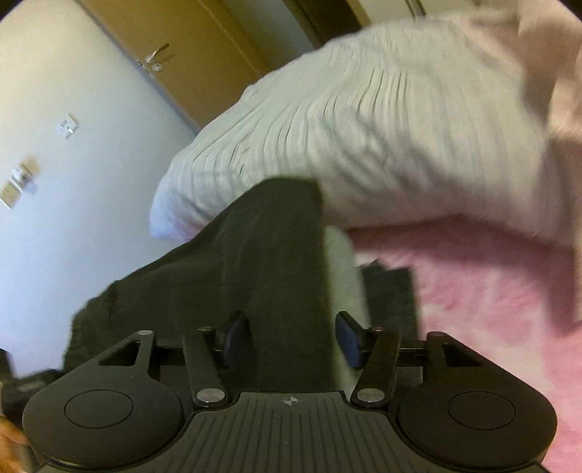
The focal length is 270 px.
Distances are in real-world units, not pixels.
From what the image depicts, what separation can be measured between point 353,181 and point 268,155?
10.2 centimetres

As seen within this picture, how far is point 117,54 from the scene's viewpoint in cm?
92.7

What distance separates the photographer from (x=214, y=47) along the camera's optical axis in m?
1.264

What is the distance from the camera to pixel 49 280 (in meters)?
0.839

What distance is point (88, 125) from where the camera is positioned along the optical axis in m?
0.911

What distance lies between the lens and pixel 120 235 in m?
1.092

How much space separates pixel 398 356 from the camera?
74 mm

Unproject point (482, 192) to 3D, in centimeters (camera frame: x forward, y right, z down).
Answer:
(16.7, 15.3, -4.1)

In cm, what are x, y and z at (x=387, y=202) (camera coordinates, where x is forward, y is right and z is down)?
(23.9, 9.7, -4.0)

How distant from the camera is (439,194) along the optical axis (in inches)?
7.94

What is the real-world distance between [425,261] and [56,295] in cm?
128.3

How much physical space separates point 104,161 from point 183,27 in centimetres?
87.1

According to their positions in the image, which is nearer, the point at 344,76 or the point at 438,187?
the point at 438,187

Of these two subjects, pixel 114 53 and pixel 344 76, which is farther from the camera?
pixel 114 53

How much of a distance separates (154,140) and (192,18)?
2.654 feet

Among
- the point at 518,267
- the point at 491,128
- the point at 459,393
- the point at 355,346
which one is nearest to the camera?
the point at 459,393

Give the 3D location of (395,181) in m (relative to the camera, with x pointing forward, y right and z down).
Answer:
(0.220, 0.097, -0.056)

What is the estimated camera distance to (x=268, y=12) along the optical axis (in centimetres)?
134.2

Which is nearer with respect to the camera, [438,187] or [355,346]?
[355,346]

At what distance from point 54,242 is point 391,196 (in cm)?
122.6

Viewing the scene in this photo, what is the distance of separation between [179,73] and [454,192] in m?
1.434

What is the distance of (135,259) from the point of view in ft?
3.775

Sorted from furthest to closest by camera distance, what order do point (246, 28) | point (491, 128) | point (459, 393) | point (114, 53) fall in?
point (246, 28), point (114, 53), point (491, 128), point (459, 393)
